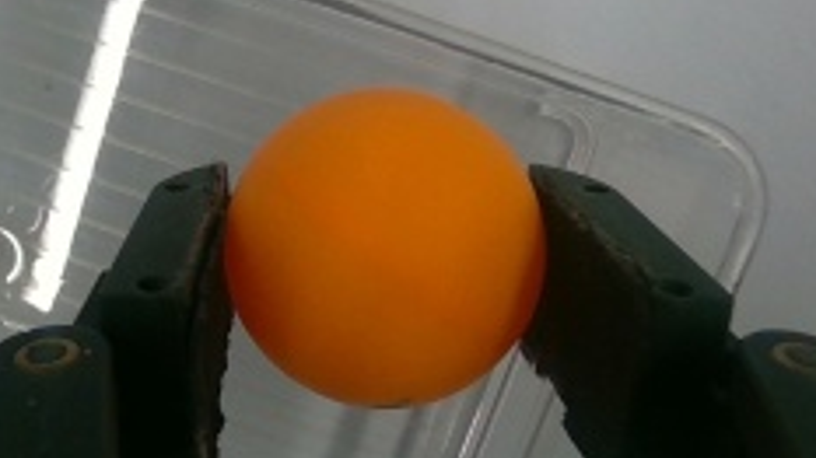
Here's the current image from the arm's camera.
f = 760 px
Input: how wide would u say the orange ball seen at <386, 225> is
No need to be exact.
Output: 3cm.
